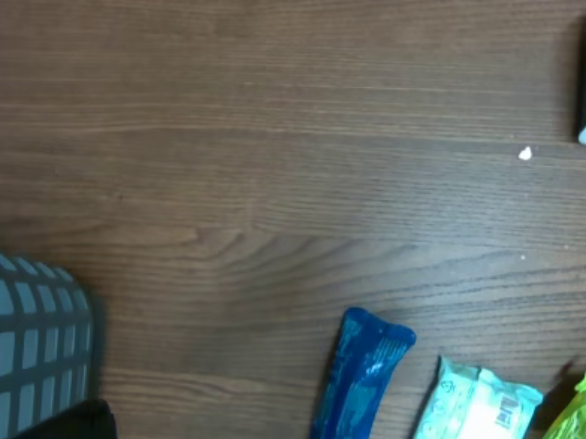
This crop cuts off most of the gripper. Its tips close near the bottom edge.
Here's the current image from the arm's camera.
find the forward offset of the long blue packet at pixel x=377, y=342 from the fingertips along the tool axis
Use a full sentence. Projected onto the approach axis, the distance from the fingertips to the long blue packet at pixel x=377, y=342 comes to 23.9cm.
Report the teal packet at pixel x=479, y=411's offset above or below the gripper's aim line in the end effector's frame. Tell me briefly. Move 19.9cm down.
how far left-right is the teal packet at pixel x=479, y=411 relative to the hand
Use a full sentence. The left/right displacement of the teal packet at pixel x=479, y=411 relative to the tool tip is 8.8cm to the right.
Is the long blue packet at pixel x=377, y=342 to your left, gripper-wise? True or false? False
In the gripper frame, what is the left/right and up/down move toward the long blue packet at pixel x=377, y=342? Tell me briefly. Move the gripper 1.0cm to the right and 15.4cm down.
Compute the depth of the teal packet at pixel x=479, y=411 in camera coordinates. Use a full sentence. From the lens, the teal packet at pixel x=479, y=411 is about 37.3cm away.
